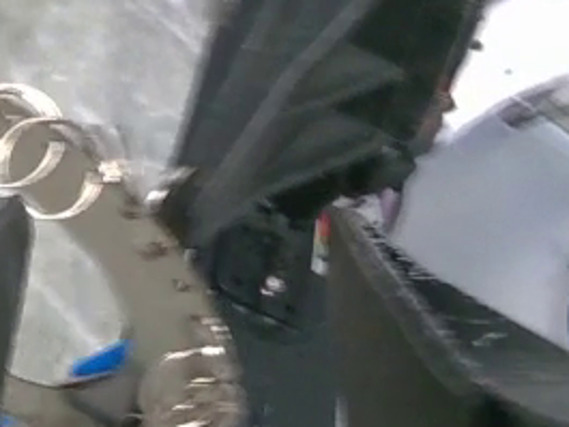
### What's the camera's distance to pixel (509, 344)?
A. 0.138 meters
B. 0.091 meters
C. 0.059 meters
B. 0.091 meters

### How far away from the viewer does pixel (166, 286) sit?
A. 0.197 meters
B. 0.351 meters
A. 0.197 meters

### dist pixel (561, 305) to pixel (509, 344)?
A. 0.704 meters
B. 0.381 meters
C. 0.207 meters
A. 0.704 meters

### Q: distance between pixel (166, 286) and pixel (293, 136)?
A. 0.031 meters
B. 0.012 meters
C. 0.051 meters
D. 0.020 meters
C. 0.051 meters

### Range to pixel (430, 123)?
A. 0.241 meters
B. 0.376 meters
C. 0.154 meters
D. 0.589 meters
A. 0.241 meters

